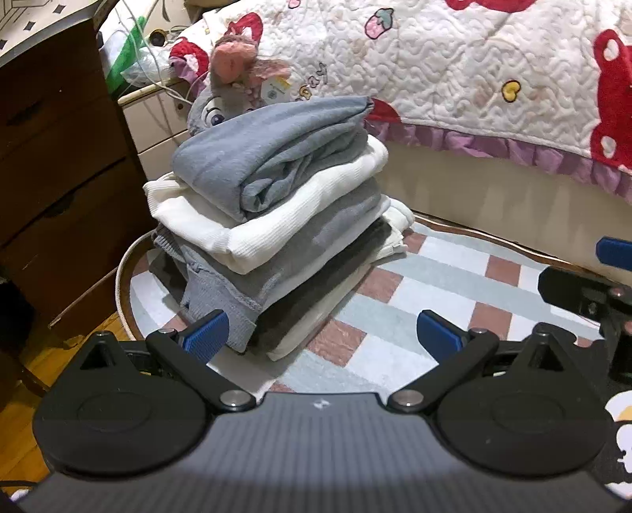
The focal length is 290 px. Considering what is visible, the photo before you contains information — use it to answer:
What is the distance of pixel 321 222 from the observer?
338 mm

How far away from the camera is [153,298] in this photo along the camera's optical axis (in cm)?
48.5

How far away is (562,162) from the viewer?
0.36 m

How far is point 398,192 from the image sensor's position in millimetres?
671

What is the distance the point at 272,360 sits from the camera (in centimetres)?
36.9

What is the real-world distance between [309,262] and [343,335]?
13.3 cm

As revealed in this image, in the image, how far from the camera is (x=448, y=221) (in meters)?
0.60

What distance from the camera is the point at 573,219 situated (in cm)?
42.1

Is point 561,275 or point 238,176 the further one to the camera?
point 561,275

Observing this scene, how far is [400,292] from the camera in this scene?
0.46 meters

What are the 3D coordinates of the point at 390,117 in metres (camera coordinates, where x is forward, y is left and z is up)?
(0.523, -0.136, 0.261)

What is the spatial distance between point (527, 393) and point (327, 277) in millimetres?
357

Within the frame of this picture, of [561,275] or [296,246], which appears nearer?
[296,246]

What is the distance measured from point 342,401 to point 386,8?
612 mm

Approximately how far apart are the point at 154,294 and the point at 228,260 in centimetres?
32.6

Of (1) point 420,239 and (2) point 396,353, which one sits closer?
(2) point 396,353

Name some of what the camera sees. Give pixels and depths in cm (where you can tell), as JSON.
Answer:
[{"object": "blue-grey jersey garment", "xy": [272, 158], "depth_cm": 28.9}, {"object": "grey knit", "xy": [284, 268], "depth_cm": 31.0}, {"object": "dark brown wooden drawer chest", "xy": [59, 165]}, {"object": "pink fuzzy tuft", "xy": [233, 79]}, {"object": "purple ruffle", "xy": [488, 145], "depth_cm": 44.0}]

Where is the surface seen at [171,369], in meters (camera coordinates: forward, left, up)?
(0.075, 0.045, -0.035)
